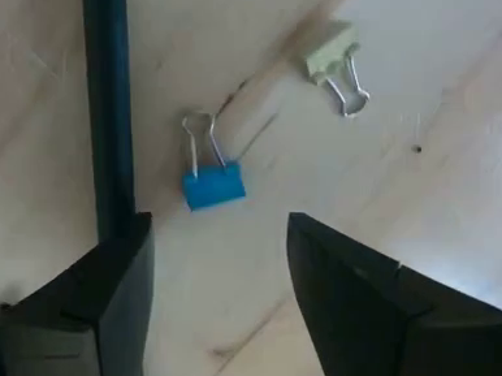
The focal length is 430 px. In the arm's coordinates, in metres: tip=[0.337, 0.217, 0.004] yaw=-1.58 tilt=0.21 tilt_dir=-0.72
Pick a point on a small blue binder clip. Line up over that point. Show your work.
Small blue binder clip: at (211, 184)
Where the gripper would land: (223, 221)
Gap right in the picture ~ -0.004 m
Gap up in the picture ~ 0.012 m
Picture right, in the arm's axes = (cos(yaw), sin(yaw)) = (cos(-1.58), sin(-1.58)) = (-0.009, -1.000)
Picture up, in the arm's axes = (-sin(yaw), cos(yaw)) = (1.000, -0.009)
Move = gap right * picture right + gap up * picture up = -0.004 * (-0.009, -1.000) + 0.012 * (1.000, -0.009) = (0.012, 0.004) m
Goal = tip + move = (0.337, 0.217) + (0.012, 0.004) = (0.349, 0.221) m
Length of the move = sqrt(0.012**2 + 0.004**2) = 0.013 m
Already lined up (within 0.02 m)? 0.013 < 0.02, so yes
